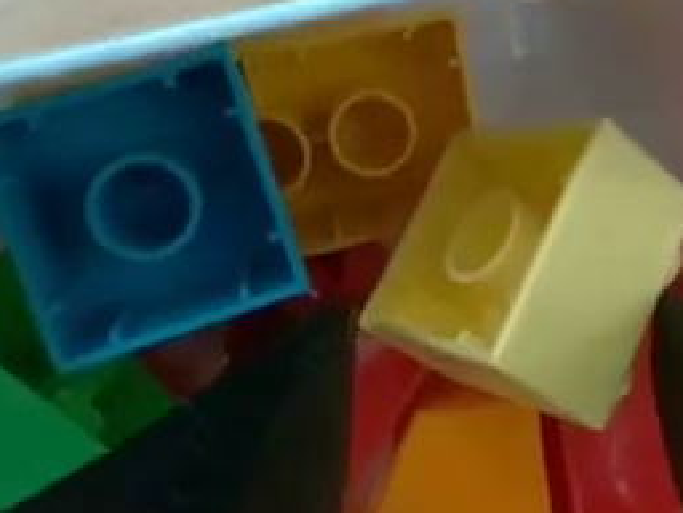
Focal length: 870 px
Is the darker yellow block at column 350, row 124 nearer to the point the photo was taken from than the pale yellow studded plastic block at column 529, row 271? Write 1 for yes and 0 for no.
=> 0
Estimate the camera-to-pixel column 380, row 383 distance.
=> 13.2 cm
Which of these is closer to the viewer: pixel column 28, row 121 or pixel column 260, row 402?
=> Pixel column 260, row 402
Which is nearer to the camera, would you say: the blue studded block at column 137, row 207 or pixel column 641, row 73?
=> The blue studded block at column 137, row 207
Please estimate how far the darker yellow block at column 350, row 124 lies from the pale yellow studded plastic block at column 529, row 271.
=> 4.2 cm
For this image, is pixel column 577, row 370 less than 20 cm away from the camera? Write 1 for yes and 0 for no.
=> 1
